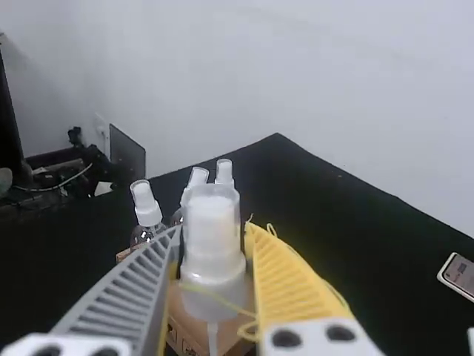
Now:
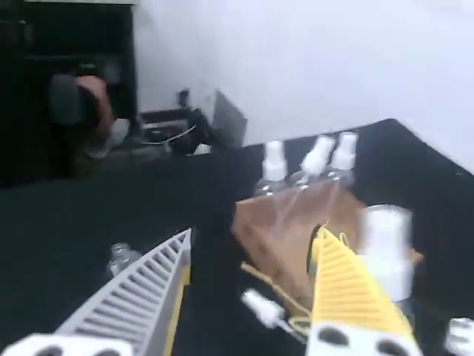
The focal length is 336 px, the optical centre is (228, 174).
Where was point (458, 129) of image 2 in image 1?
[331, 136]
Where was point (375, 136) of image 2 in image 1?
[260, 153]
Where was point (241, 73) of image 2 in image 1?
[131, 104]
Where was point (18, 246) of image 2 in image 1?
out of view
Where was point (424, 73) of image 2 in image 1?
[294, 89]
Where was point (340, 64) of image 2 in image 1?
[222, 88]
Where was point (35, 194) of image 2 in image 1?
out of view
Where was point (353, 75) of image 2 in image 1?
[235, 96]
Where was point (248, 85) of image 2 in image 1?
[140, 116]
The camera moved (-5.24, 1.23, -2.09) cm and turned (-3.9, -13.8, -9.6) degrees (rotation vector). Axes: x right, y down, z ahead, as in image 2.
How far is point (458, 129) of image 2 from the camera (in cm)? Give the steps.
Match in image 1: (331, 136)
Lens distortion: small
Without the rotation = (331, 136) rotated by (3.9, 13.8, 9.6) degrees = (438, 134)
Parallax in x = 438 - 458 = -20 px
Pixels from centre = 438 - 228 = 210 px
Depth = (focal length * move right - pixels from centre * move ahead) / parallax = (336 * (-5.24) - 210 * (-2.09)) / (-20) = (-1760.64 - (-438.9)) / (-20) = -1321.74 / (-20) = 66.1 cm
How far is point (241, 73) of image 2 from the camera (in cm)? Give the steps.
Match in image 1: (131, 104)
Lens distortion: small
Without the rotation = (131, 104) rotated by (3.9, 13.8, 9.6) degrees = (228, 74)
Parallax in x = 228 - 241 = -13 px
Pixels from centre = 228 - 228 = 0 px
Depth = (focal length * move right - pixels from centre * move ahead) / parallax = (336 * (-5.24) - 0 * (-2.09)) / (-13) = (-1760.64 - 0) / (-13) = -1760.64 / (-13) = 135.4 cm
